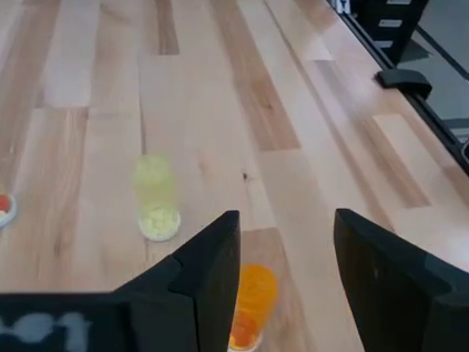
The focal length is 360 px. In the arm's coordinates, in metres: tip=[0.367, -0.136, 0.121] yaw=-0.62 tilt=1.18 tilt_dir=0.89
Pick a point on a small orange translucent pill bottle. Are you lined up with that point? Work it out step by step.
Small orange translucent pill bottle: at (257, 294)
Where the gripper would land, going straight down: (261, 319)
Error right in the image ≈ -0.002 m
Error up in the image ≈ 0.010 m
Image right, in the arm's axes = (cos(yaw), sin(yaw)) = (cos(-0.62), sin(-0.62)) = (0.814, -0.581)
Image up, in the arm's axes = (-sin(yaw), cos(yaw)) = (0.581, 0.814)
Move = error right * image right + error up * image up = -0.002 * (0.814, -0.581) + 0.010 * (0.581, 0.814) = (0.004, 0.009) m
Target = tip + move = (0.367, -0.136) + (0.004, 0.009) = (0.371, -0.127) m
Length of the move = sqrt(0.004^2 + 0.009^2) = 0.010 m
Lined up (within 0.02 m)? 0.010 < 0.02, so yes
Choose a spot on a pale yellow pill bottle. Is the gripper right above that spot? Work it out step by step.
Pale yellow pill bottle: at (153, 176)
Where the gripper would land, going straight down: (261, 319)
Error right in the image ≈ -0.060 m
Error up in the image ≈ 0.074 m
Image right, in the arm's axes = (cos(yaw), sin(yaw)) = (cos(-0.62), sin(-0.62)) = (0.814, -0.581)
Image up, in the arm's axes = (-sin(yaw), cos(yaw)) = (0.581, 0.814)
Move = error right * image right + error up * image up = -0.060 * (0.814, -0.581) + 0.074 * (0.581, 0.814) = (-0.006, 0.095) m
Target = tip + move = (0.367, -0.136) + (-0.006, 0.095) = (0.361, -0.041) m
Length of the move = sqrt((-0.006)^2 + 0.095^2) = 0.095 m
Lined up (within 0.02 m)? 0.095 >= 0.02, so no
